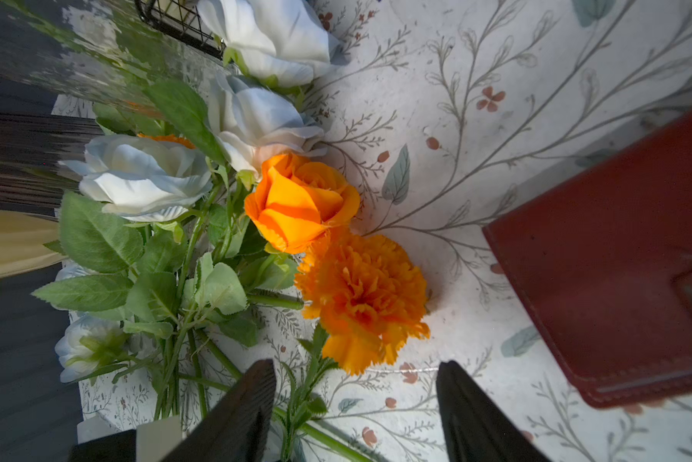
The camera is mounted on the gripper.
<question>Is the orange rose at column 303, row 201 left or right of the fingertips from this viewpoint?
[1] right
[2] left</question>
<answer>[2]</answer>
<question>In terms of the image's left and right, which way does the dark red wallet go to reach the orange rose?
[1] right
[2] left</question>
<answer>[2]</answer>
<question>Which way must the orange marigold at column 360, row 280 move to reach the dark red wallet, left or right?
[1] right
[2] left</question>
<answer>[1]</answer>
